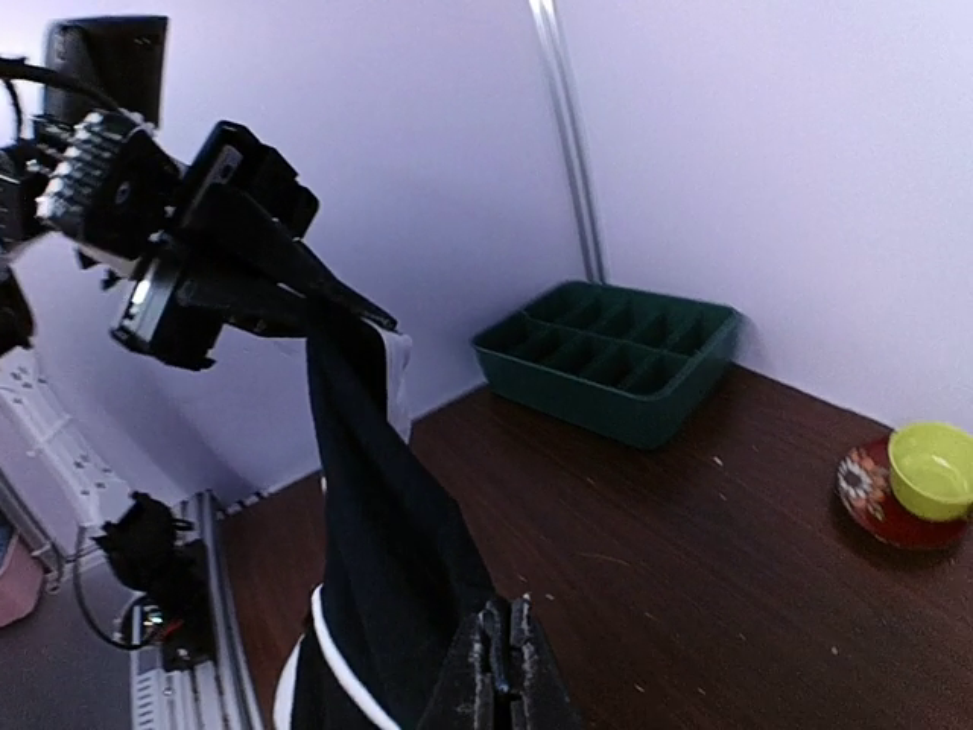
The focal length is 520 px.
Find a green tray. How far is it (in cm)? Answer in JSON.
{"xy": [616, 361], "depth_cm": 64.9}
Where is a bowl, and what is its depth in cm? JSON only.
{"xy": [931, 455], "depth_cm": 38.6}
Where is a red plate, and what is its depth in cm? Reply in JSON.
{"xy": [867, 495], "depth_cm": 40.4}
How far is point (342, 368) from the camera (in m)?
0.169
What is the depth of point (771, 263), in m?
0.564
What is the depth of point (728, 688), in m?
0.305
